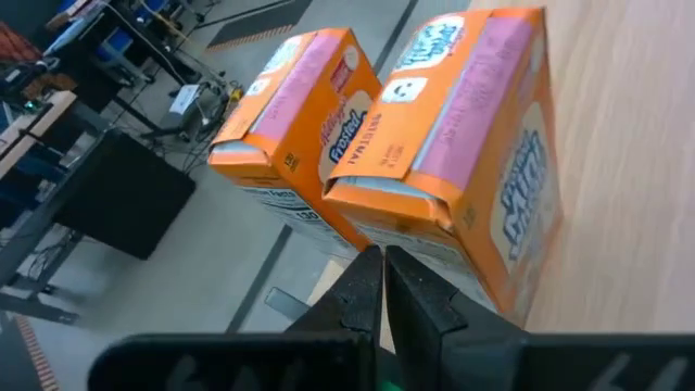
What is the depth value of the spot at pixel (x=450, y=318) in centimeters? Round it. Leave out the unit. -> 6
What is the depth value of the spot at pixel (x=282, y=276) in centimeters? Round it. Leave out the unit. -> 153
What is the depth value of the spot at pixel (x=101, y=131) in centimeters? Round it. Leave out the unit. -> 229
